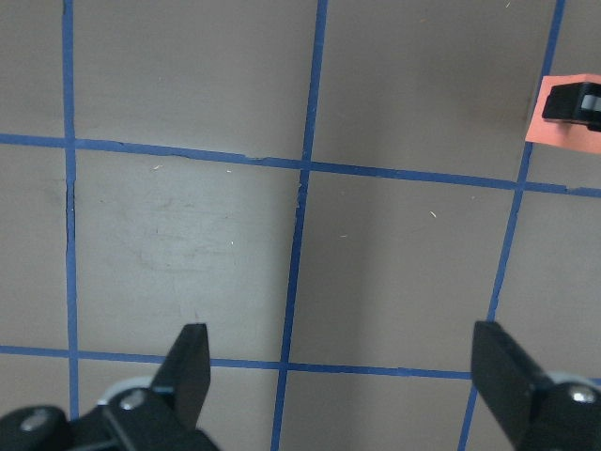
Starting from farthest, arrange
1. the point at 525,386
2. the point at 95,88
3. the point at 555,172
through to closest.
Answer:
the point at 555,172, the point at 95,88, the point at 525,386

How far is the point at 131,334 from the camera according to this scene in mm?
498

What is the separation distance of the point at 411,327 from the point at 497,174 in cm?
20.0

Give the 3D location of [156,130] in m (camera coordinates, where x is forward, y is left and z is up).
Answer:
(0.447, 0.154, 0.096)

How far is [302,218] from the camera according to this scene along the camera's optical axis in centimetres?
48.0

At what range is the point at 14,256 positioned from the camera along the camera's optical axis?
1.533 feet

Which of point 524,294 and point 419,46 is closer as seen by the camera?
point 419,46

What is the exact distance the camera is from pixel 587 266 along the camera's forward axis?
518mm

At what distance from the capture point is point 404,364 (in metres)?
0.532

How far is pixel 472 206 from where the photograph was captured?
0.490 m

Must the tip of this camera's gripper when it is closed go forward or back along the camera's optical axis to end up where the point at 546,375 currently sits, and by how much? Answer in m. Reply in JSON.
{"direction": "back", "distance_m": 0.049}

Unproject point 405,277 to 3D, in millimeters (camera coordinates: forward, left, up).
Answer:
(505, -111, -61)

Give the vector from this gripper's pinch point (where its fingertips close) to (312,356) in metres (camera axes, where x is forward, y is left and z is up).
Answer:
(0.361, 0.007, -0.118)

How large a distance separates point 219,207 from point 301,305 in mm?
146

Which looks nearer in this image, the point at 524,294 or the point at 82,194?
the point at 82,194

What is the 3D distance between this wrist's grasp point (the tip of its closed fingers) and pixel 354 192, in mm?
328

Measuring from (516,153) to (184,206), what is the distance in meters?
0.363

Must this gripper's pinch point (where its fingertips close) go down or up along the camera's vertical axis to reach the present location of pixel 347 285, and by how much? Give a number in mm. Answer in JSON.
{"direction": "down", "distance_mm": 31}

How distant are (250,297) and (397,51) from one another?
0.306 metres

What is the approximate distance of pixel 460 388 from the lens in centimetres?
54.6

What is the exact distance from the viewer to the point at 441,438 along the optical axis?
1.844 feet

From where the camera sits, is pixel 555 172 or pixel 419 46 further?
pixel 555 172

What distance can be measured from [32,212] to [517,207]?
20.68 inches

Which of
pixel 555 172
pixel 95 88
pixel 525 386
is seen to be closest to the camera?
pixel 525 386

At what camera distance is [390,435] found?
55.5 cm

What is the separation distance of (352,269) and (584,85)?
0.279m

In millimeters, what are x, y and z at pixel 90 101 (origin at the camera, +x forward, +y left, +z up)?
(436, 216, 121)
